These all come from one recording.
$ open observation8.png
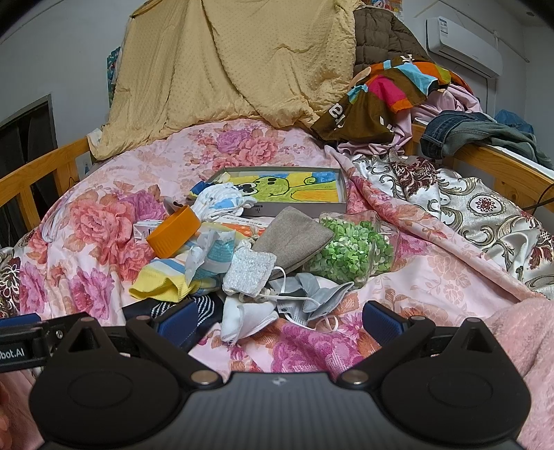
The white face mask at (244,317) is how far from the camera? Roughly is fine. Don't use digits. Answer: Nine inches
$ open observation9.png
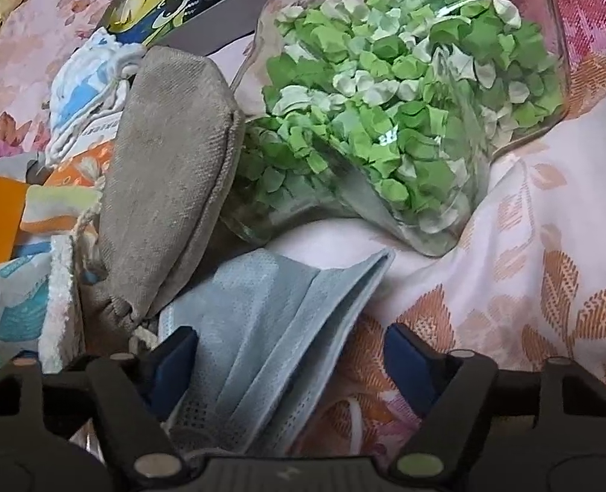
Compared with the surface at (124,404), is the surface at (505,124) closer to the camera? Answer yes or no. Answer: No
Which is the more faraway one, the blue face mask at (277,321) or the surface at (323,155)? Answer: The surface at (323,155)
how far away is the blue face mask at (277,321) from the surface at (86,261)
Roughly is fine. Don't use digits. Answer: Four inches
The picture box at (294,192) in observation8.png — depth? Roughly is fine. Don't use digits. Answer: Twenty-five inches
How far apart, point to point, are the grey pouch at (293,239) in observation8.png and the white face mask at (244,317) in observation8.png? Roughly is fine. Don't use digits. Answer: Six inches
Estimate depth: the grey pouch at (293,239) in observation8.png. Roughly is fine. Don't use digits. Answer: Fourteen inches
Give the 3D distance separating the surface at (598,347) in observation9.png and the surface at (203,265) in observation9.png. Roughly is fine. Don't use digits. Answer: Six inches
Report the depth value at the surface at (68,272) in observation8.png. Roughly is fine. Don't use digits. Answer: Twelve inches
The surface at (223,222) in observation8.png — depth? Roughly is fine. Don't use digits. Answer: Seventeen inches
